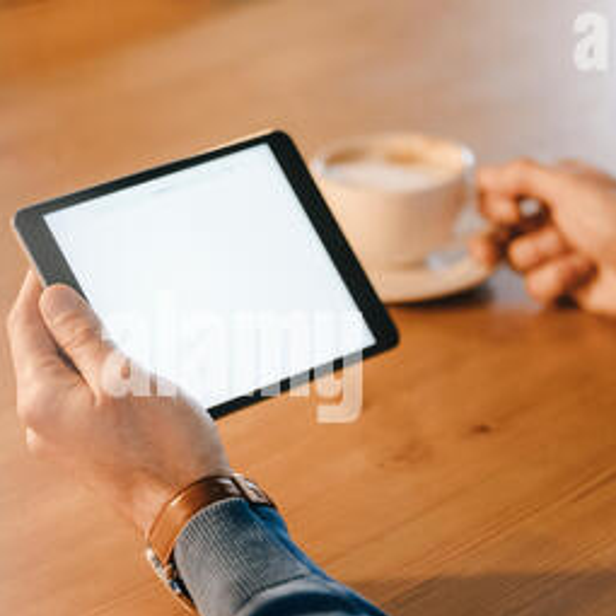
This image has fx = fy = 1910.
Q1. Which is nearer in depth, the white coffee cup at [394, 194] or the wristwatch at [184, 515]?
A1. wristwatch

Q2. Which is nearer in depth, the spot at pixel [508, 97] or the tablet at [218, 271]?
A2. tablet at [218, 271]

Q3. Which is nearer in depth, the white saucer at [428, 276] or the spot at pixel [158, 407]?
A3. spot at pixel [158, 407]

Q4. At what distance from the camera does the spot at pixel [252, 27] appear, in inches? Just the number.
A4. 65.4

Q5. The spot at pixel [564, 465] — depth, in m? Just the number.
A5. 1.090

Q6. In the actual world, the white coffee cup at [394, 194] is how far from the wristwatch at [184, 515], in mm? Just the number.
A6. 307

